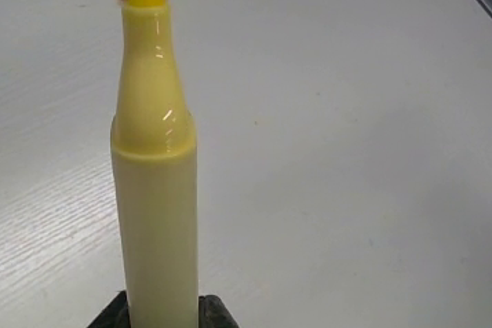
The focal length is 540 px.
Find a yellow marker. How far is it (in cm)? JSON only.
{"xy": [152, 130], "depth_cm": 8.7}
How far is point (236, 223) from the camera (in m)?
0.436
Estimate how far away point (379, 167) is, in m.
0.507
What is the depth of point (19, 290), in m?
0.365
